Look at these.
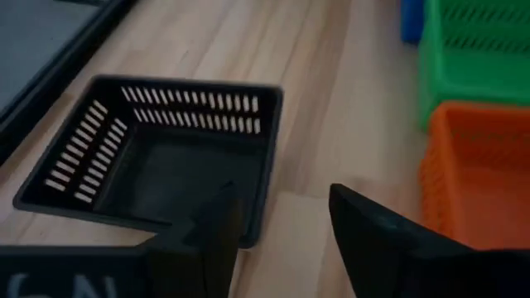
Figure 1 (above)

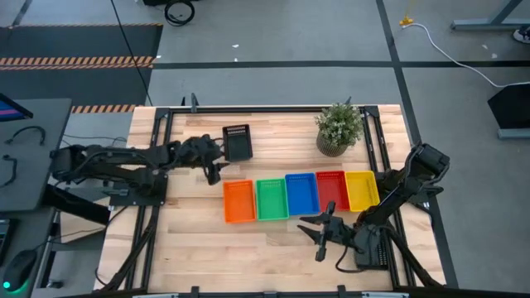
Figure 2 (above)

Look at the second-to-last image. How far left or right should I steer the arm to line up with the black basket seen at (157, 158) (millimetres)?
110 mm to the left
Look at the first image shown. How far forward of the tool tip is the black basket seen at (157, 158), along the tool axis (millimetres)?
130 mm
